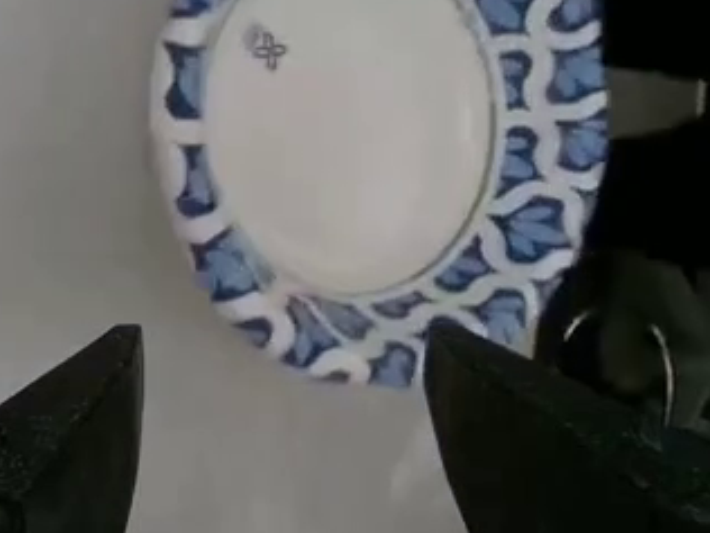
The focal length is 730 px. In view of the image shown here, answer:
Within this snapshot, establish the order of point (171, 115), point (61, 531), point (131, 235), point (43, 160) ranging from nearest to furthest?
point (61, 531), point (171, 115), point (43, 160), point (131, 235)

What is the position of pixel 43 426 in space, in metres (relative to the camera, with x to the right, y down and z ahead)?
(-0.031, 0.016, 0.069)

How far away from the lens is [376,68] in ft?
0.94

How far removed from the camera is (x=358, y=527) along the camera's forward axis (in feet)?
1.05

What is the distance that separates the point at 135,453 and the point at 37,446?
0.105 ft

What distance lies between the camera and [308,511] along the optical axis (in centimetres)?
30.3

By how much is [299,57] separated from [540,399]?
0.20 meters

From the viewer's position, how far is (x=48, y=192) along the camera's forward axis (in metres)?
0.22

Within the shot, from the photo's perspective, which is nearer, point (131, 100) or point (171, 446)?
point (131, 100)

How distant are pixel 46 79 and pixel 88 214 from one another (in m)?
0.04

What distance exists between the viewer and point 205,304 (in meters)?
0.26

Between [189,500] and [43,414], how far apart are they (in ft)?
0.69

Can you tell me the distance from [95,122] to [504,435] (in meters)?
0.18

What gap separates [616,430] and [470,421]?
0.02 m

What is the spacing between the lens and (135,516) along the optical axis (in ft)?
0.83

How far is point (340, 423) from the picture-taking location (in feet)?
1.01

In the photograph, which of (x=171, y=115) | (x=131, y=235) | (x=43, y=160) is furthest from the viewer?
(x=131, y=235)

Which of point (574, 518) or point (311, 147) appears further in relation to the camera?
point (311, 147)

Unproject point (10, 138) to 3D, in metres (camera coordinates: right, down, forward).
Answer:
(-0.106, -0.040, 0.210)

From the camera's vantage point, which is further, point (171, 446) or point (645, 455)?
point (171, 446)

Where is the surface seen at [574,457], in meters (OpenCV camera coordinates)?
(0.020, 0.018, 0.075)

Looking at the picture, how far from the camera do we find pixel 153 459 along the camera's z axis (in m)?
0.26

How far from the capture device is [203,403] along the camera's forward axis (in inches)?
10.44
